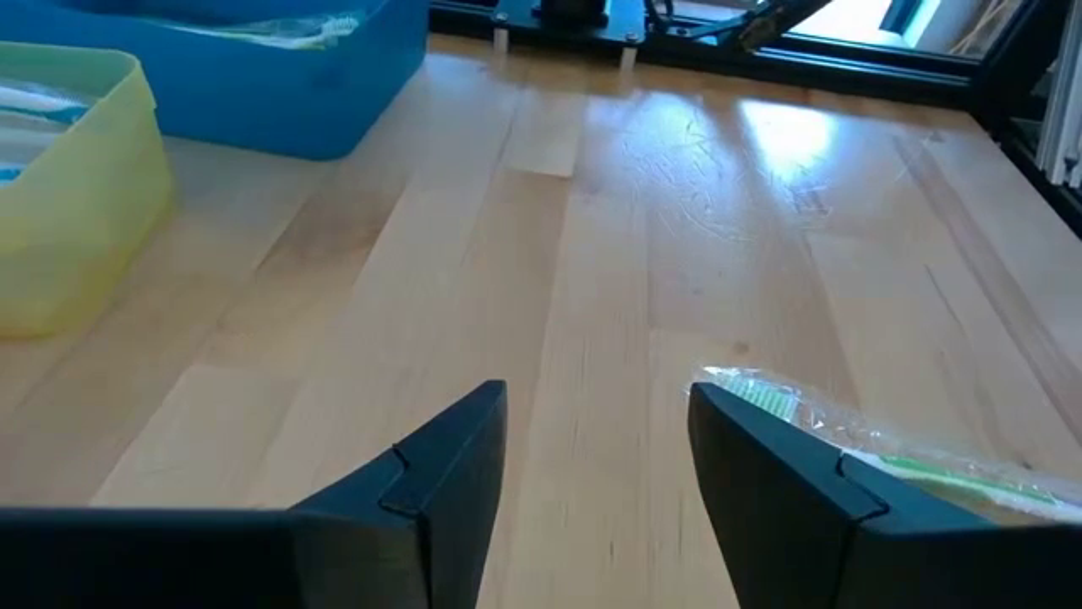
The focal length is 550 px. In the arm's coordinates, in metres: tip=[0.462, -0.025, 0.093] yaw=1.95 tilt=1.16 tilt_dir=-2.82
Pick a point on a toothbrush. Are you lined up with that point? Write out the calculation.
Toothbrush: pixel (879, 444)
Spot straight below the gripper: (543, 584)
Gap right in the image ~ 0.140 m
Gap up in the image ~ 0.057 m
Image right, in the arm's axes = (cos(yaw), sin(yaw)) = (cos(1.95), sin(1.95)) = (-0.370, 0.929)
Image up, in the arm's axes = (-sin(yaw), cos(yaw)) = (-0.929, -0.370)
Move = gap right * image right + gap up * image up = 0.140 * (-0.370, 0.929) + 0.057 * (-0.929, -0.370) = (-0.105, 0.109) m
Goal = tip + move = (0.462, -0.025) + (-0.105, 0.109) = (0.357, 0.084) m
Distance to move = sqrt((-0.105)**2 + 0.109**2) = 0.151 m
Lined up (within 0.02 m)? 0.151 >= 0.02, so no
